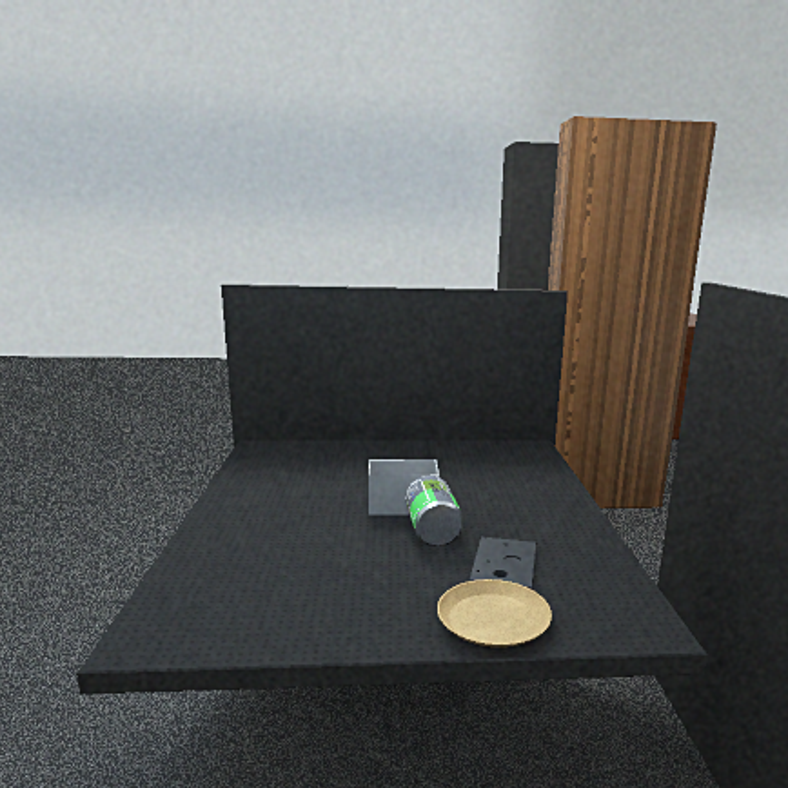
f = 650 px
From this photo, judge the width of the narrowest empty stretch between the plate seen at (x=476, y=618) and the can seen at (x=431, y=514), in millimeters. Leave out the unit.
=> 127
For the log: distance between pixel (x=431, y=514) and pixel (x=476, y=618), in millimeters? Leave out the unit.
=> 200
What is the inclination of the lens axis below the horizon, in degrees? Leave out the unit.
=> 15
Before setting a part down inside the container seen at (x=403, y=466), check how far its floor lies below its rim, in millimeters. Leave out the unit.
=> 69
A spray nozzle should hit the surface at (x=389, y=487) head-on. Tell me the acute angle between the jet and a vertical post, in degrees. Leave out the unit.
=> 90
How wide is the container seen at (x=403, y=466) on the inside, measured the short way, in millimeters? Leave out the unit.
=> 69
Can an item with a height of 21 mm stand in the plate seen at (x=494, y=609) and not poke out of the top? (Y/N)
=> N
